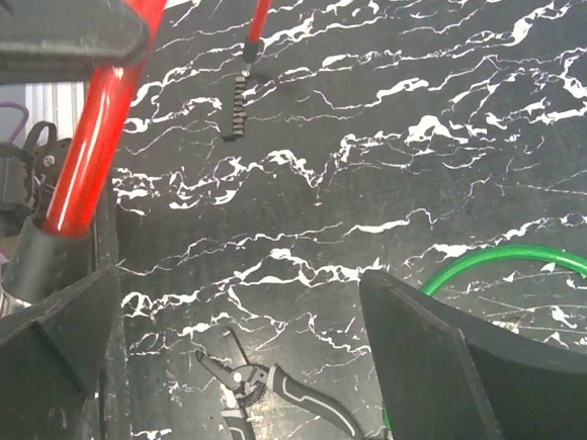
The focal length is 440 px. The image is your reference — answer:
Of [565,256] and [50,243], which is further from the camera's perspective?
[565,256]

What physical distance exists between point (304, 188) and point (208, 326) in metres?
0.17

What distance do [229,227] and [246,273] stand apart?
0.05 metres

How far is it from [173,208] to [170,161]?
0.06 m

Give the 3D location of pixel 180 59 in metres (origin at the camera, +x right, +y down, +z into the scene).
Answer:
(-0.141, -0.201, 0.536)

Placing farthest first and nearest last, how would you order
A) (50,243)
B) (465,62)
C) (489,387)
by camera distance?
(465,62)
(50,243)
(489,387)

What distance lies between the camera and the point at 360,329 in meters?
0.42

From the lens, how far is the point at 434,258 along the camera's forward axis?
0.43m

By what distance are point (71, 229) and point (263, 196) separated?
35.3 cm

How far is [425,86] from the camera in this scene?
47.4cm

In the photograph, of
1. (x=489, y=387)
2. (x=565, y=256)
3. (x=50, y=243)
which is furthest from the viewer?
(x=565, y=256)

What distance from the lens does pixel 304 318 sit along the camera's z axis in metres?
0.43

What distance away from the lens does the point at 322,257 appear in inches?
17.54

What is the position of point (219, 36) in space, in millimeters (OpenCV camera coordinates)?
(-92, -226, 534)

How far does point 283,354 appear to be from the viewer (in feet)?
1.40

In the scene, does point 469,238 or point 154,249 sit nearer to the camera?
point 469,238

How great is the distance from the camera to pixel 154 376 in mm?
441

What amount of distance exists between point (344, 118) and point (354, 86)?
3.9cm

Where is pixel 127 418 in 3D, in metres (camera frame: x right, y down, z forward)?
(-0.172, 0.206, 0.435)

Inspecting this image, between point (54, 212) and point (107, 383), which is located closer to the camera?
point (54, 212)

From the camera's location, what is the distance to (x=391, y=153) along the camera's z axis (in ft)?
1.51

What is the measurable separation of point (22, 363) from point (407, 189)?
1.339ft

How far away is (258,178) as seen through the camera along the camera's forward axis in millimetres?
478
